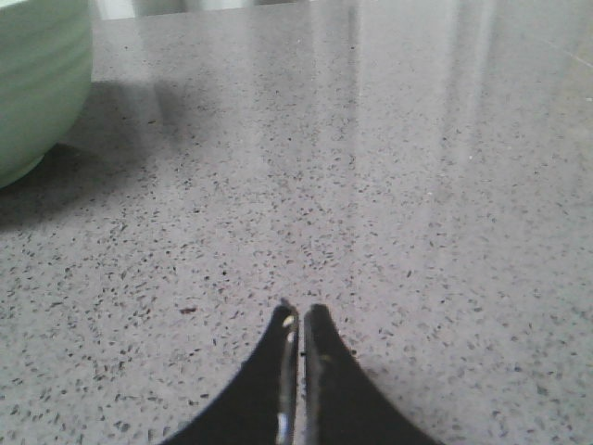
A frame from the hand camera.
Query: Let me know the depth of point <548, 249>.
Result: The camera is 0.193 metres from point <548, 249>.
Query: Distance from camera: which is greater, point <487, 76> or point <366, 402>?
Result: Point <487, 76> is farther.
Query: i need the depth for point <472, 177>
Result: Maybe 0.240 metres.
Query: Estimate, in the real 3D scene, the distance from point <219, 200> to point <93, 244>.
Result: Just about 0.063 metres.
